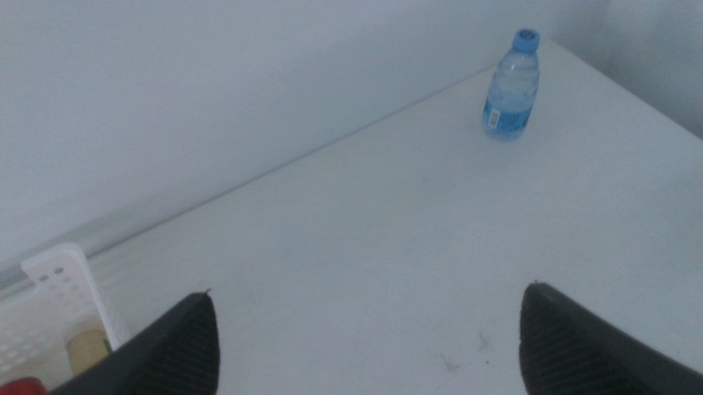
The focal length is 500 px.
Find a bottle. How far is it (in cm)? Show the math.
Location: (511, 85)
Endpoints: (500, 134), (530, 29)
Apparent size = √((530 - 500)² + (134 - 29)²) = 109 px
True size ≈ 15.4 cm
Distance = focal length × true size / apparent size = 500 × 15.4 / 109 = 70.6 cm
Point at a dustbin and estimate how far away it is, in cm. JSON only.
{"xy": [60, 302], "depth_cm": 52.8}
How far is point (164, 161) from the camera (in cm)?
61.7
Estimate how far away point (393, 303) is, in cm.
59.5
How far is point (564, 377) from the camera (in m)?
0.097
